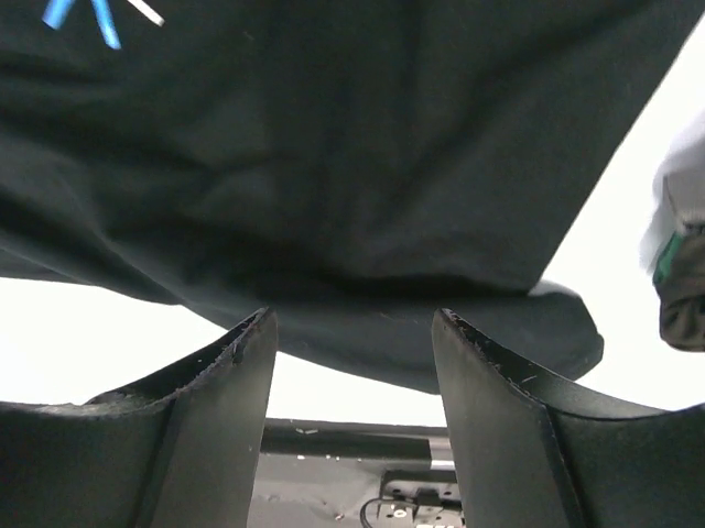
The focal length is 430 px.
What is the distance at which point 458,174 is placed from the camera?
18.8 centimetres

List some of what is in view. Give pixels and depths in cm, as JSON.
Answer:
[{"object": "starburst", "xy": [100, 17], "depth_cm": 16.0}]

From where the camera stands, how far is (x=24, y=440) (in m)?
0.042

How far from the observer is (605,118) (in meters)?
0.171

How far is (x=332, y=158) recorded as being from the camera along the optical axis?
18.5cm

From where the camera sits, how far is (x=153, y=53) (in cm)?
16.9

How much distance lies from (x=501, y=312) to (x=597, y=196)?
7.2cm

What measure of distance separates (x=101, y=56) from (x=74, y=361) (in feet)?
0.635

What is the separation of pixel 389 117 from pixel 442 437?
0.810 ft

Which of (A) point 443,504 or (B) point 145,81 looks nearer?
(B) point 145,81

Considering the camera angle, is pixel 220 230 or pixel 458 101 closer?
pixel 458 101

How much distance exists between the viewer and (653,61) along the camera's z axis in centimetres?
15.9

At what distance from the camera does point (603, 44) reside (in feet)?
0.524

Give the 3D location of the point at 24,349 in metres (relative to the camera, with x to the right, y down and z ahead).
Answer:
(-0.208, 0.051, 0.266)

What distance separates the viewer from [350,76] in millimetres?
170

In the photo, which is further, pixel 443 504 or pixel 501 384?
pixel 443 504

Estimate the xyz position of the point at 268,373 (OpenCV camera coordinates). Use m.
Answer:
(-0.027, 0.033, 0.132)

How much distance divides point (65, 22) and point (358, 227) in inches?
5.47
